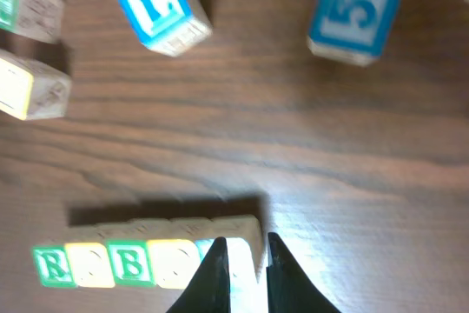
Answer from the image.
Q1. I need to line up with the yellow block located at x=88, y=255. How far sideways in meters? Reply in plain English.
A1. The side offset from the fingertips to the yellow block located at x=88, y=255 works out to 0.096 m to the left.

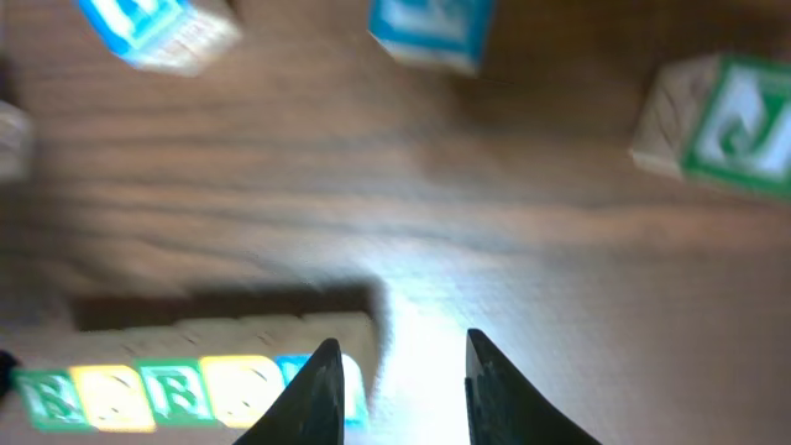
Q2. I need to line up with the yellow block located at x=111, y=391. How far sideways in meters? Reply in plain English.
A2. The side offset from the fingertips to the yellow block located at x=111, y=391 works out to 0.114 m to the left.

